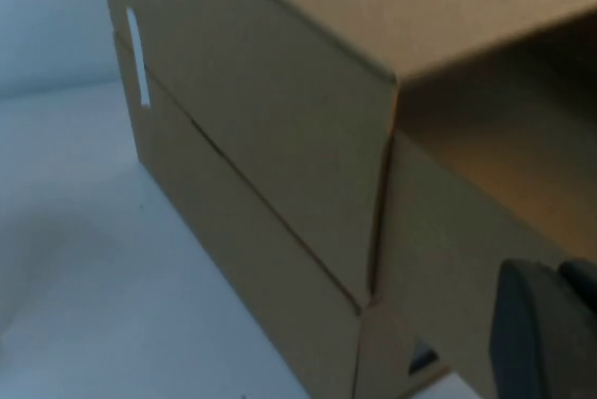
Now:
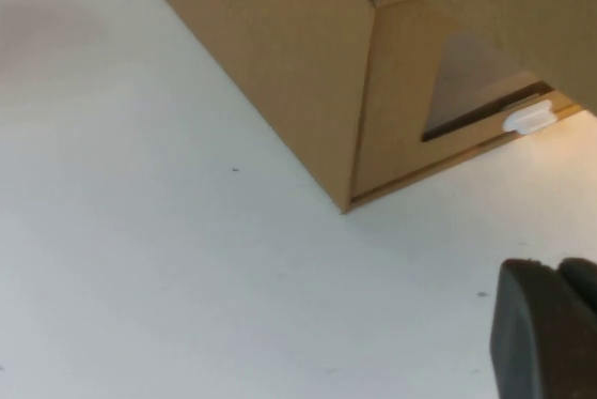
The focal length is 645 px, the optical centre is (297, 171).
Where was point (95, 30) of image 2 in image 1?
[113, 245]
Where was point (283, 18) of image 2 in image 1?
[283, 283]
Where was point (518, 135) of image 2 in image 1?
hidden
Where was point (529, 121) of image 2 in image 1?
hidden
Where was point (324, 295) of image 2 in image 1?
out of view
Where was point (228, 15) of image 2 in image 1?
[233, 252]
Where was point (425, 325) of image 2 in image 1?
out of view
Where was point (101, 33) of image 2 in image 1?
[119, 248]
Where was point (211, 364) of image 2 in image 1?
out of view
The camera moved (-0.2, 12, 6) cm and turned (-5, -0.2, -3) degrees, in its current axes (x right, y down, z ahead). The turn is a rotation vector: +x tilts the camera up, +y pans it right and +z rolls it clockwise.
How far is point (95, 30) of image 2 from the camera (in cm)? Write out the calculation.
Same point in image 1: (113, 245)
Lens distortion: small
With the camera's turn undone = (113, 245) rotated by (5, 0.2, 3) degrees = (114, 179)
Shift in y = 179 − 30 = 149 px
Pixels from centre = 179 − 171 = 8 px
Depth = (focal length × move down − pixels from centre × move ahead) / shift = (645 × 12 − 8 × 6) / 149 = (7740 − 48) / 149 = 7692 / 149 = 51.6 cm
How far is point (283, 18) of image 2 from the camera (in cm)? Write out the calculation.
Same point in image 1: (283, 283)
Lens distortion: small
With the camera's turn undone = (283, 283) rotated by (5, 0.2, 3) degrees = (281, 225)
Shift in y = 225 − 18 = 207 px
Pixels from centre = 225 − 171 = 54 px
Depth = (focal length × move down − pixels from centre × move ahead) / shift = (645 × 12 − 54 × 6) / 207 = (7740 − 324) / 207 = 7416 / 207 = 35.8 cm
